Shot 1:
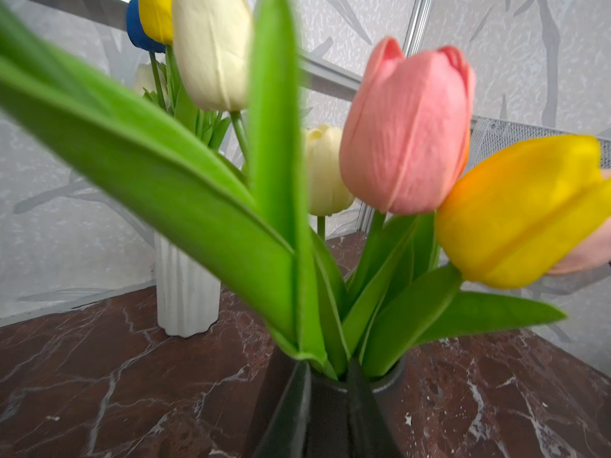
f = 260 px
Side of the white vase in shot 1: left.
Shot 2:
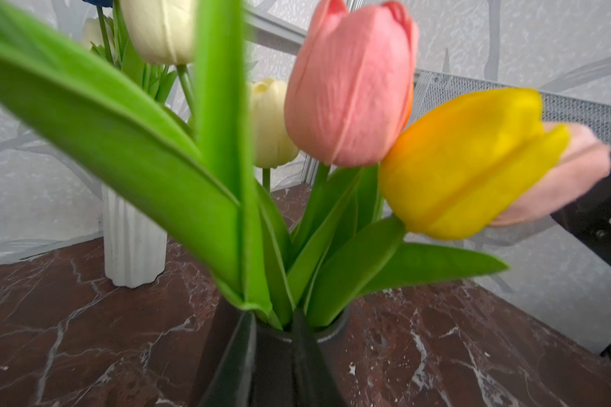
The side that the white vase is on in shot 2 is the left.
